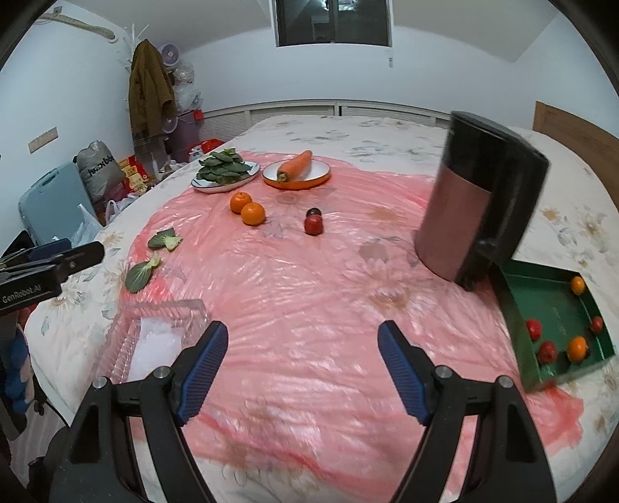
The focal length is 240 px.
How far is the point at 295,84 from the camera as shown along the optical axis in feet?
5.242

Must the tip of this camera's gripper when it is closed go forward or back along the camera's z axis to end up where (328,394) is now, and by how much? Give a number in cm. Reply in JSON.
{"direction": "forward", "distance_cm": 6.1}

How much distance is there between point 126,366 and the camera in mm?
221

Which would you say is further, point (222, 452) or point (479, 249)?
point (479, 249)

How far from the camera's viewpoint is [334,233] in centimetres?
39.0

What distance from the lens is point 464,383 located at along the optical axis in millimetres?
63

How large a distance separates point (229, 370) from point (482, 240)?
345mm

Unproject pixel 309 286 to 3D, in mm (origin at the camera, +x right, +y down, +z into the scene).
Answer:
(8, 34, 300)

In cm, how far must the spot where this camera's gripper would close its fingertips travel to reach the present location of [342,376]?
11.0

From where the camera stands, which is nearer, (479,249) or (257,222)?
(479,249)

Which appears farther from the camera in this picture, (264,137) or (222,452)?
(264,137)

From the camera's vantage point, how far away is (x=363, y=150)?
735mm

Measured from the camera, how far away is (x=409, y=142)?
84.3 cm

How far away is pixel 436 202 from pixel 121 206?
155.9 cm

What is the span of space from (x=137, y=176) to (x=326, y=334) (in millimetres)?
1974

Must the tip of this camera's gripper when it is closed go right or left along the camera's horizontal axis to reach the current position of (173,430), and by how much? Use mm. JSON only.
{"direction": "left", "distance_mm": 38}

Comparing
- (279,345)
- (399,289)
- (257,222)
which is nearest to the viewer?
(279,345)

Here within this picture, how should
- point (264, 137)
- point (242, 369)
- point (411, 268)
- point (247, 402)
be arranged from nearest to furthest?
point (247, 402)
point (242, 369)
point (411, 268)
point (264, 137)

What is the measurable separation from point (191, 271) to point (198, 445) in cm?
25.1

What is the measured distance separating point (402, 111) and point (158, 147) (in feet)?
6.779

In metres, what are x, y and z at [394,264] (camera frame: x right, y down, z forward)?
(0.133, 0.007, 0.330)

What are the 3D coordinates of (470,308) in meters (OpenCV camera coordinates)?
(0.227, 0.066, 0.260)

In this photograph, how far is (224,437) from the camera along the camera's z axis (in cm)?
15.9

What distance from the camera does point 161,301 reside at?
27.2 cm

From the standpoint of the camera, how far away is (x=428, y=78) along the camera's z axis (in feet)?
4.200

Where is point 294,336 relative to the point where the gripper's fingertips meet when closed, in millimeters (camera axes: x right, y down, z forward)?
(-10, 45, 114)

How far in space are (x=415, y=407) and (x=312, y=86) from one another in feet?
6.977
